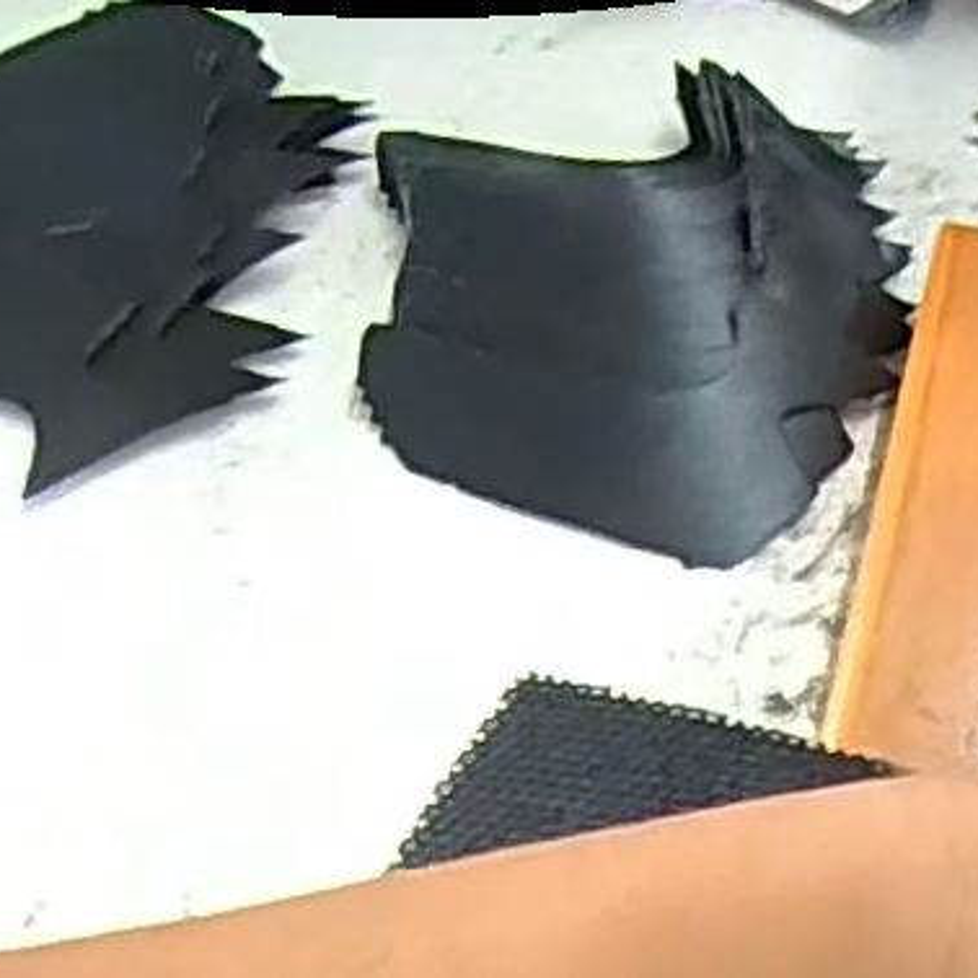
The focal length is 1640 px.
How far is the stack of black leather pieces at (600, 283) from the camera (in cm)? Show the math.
Edge pixels: (362, 338), (908, 338)
True size ~ 12.1 cm
Size in the image = 908 - 362 = 546 px
Depth = focal length * true size / size in the image = 1640 * 12.1 / 546 = 36.3 cm
